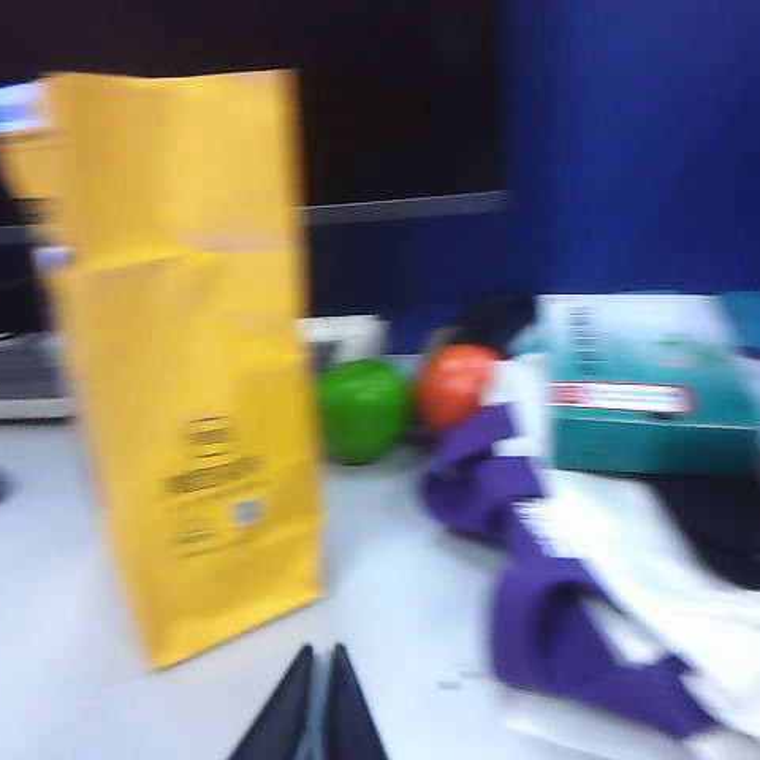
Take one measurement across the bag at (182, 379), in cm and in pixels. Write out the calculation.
Physical size ≈ 27.7 cm
Edges: (164, 79), (200, 650)
Apparent size = √((200 - 164)² + (650 - 79)²) = 572 px
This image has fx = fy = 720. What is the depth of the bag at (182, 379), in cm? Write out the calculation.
Distance from the camera = focal length · physical size / apparent size = 720 · 27.7 / 572 = 34.9 cm
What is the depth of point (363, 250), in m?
0.731
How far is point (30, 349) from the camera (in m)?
0.745
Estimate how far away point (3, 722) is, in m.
0.350
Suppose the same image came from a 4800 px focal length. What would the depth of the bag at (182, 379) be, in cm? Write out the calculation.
Distance from the camera = focal length · physical size / apparent size = 4800 · 27.7 / 572 = 232.4 cm
